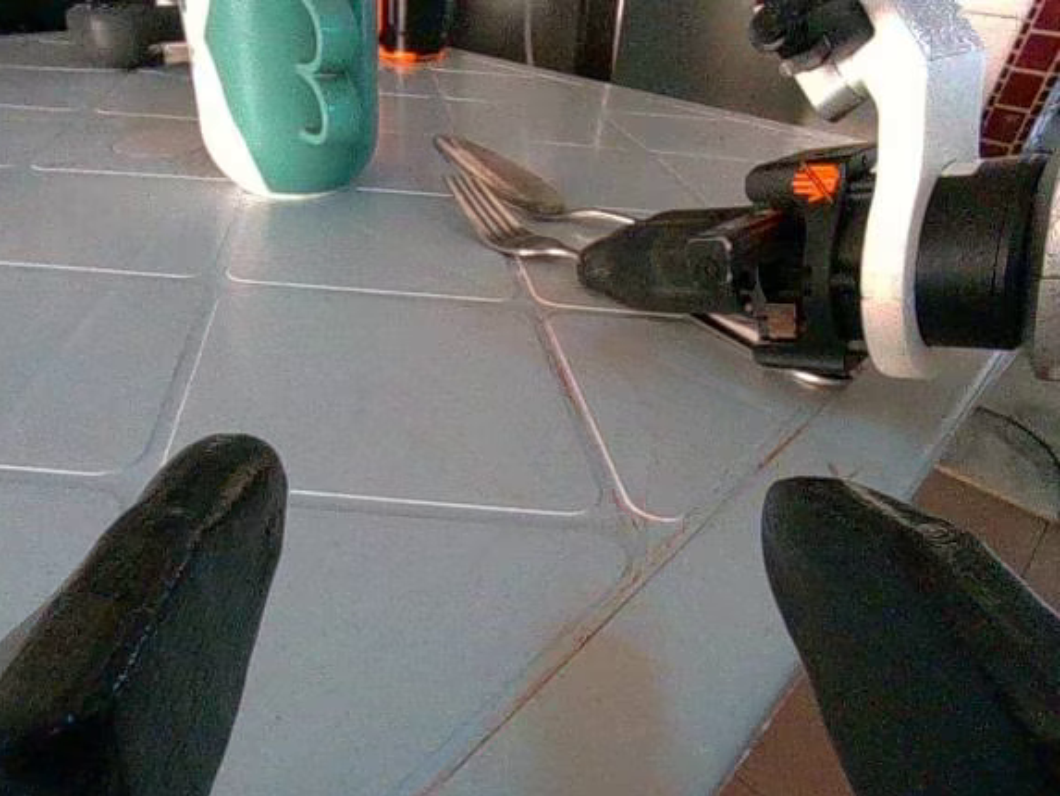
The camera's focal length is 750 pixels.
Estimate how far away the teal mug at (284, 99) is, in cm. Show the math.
Real size ≈ 7.3 cm
Opposite edges: (197, 99), (376, 99)
Size in pixels = 376 - 197 = 179 px
Depth = focal length · real size / size in pixels = 750 · 7.3 / 179 = 30.6 cm
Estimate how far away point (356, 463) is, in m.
0.178
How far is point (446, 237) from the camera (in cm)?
29.7
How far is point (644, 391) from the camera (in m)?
0.207
